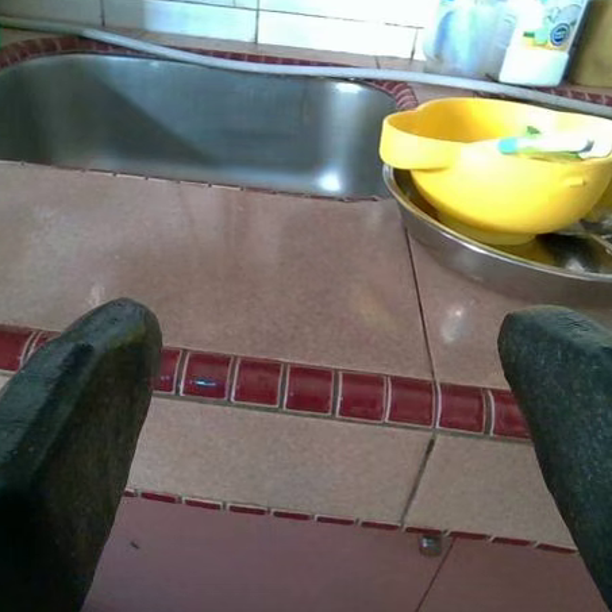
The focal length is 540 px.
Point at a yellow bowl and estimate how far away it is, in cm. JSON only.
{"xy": [499, 199], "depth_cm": 27.3}
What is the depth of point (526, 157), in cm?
25.5
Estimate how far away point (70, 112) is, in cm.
63.0
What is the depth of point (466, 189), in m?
0.28
